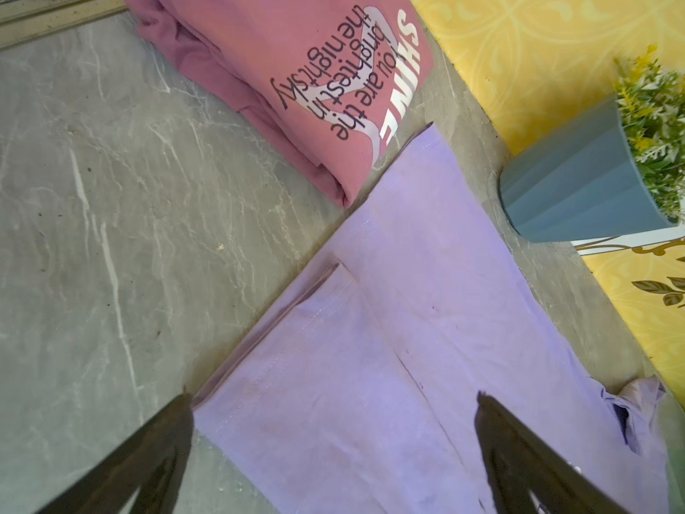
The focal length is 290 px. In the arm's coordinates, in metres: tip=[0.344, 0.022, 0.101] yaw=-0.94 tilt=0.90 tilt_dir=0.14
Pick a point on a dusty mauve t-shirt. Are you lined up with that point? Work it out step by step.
Dusty mauve t-shirt: pixel (320, 70)
Where the gripper would land if lowered vertically: (251, 380)
Offset right in the picture: about 0.029 m
Offset up in the picture: about 0.206 m
Picture right, in the arm's axes = (cos(yaw), sin(yaw)) = (cos(-0.94), sin(-0.94)) = (0.590, -0.808)
Picture up, in the arm's axes = (-sin(yaw), cos(yaw)) = (0.808, 0.590)
Move = offset right * picture right + offset up * picture up = 0.029 * (0.590, -0.808) + 0.206 * (0.808, 0.590) = (0.184, 0.098) m
New position = tip + move = (0.344, 0.022) + (0.184, 0.098) = (0.528, 0.120) m
Distance to move = sqrt(0.184^2 + 0.098^2) = 0.208 m
Lined up (within 0.02 m)? 0.208 >= 0.02, so no
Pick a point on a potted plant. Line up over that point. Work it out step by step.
Potted plant: pixel (648, 150)
Where the gripper would land if lowered vertically: (251, 380)
Offset right in the picture: about 0.296 m
Offset up in the picture: about 0.166 m
Picture right, in the arm's axes = (cos(yaw), sin(yaw)) = (cos(-0.94), sin(-0.94)) = (0.590, -0.808)
Picture up, in the arm's axes = (-sin(yaw), cos(yaw)) = (0.808, 0.590)
Move = offset right * picture right + offset up * picture up = 0.296 * (0.590, -0.808) + 0.166 * (0.808, 0.590) = (0.309, -0.141) m
New position = tip + move = (0.344, 0.022) + (0.309, -0.141) = (0.653, -0.119) m
Distance to move = sqrt(0.309^2 + (-0.141)^2) = 0.340 m
Lined up before moving (within 0.02 m)? 0.340 >= 0.02, so no
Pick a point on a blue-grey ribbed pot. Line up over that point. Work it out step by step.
Blue-grey ribbed pot: pixel (574, 191)
Where the gripper would land if lowered vertically: (251, 380)
Offset right in the picture: about 0.288 m
Offset up in the picture: about 0.152 m
Picture right, in the arm's axes = (cos(yaw), sin(yaw)) = (cos(-0.94), sin(-0.94)) = (0.590, -0.808)
Picture up, in the arm's axes = (-sin(yaw), cos(yaw)) = (0.808, 0.590)
Move = offset right * picture right + offset up * picture up = 0.288 * (0.590, -0.808) + 0.152 * (0.808, 0.590) = (0.293, -0.143) m
New position = tip + move = (0.344, 0.022) + (0.293, -0.143) = (0.637, -0.121) m
Distance to move = sqrt(0.293^2 + (-0.143)^2) = 0.326 m
Lined up before moving (within 0.02 m)? 0.326 >= 0.02, so no
